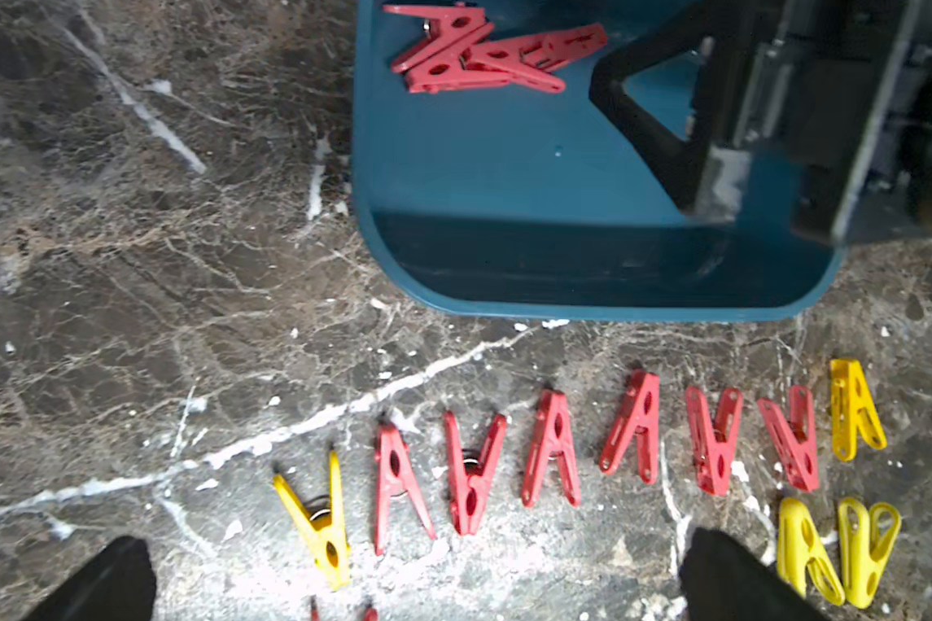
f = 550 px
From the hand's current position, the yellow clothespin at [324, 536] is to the left.
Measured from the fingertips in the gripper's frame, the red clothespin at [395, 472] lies 8 millimetres to the left, 122 millimetres down and 127 millimetres forward.
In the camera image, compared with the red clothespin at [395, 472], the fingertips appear lower.
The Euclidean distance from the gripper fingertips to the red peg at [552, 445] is 203 millimetres.
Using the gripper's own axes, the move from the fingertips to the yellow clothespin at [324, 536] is 40 millimetres to the left, 136 millimetres down and 105 millimetres forward.
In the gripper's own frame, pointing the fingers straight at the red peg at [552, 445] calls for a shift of 72 millimetres to the right and 124 millimetres down.
